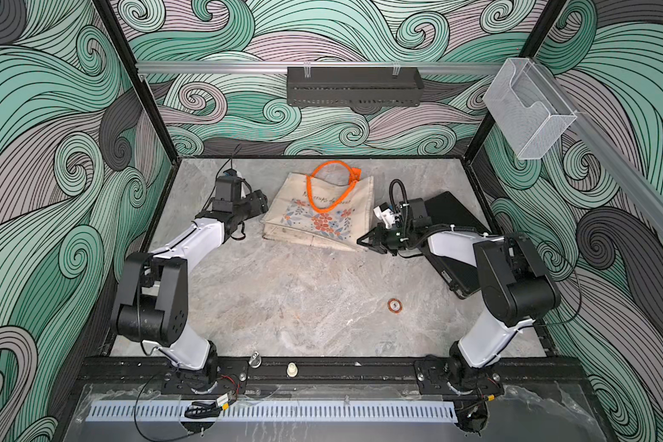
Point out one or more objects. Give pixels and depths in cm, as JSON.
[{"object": "clear round knob", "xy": [256, 361], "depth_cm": 75.2}, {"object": "white slotted cable duct", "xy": [221, 411], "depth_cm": 70.8}, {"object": "black base mounting rail", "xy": [243, 372], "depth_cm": 75.5}]
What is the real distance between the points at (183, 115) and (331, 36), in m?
0.605
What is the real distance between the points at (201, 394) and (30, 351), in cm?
35.9
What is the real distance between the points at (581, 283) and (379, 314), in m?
0.504
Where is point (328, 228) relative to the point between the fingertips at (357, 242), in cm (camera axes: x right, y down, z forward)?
-8.4, -3.6, 4.9
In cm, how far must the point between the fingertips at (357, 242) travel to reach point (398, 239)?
14.3
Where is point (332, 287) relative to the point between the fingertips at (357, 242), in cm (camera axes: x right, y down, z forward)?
-7.8, 12.5, -2.9
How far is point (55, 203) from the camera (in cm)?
69.7
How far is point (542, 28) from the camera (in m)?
0.865
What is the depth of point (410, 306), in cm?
86.1
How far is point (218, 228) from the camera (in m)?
0.637
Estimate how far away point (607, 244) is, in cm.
70.7
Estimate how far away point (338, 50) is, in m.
0.951
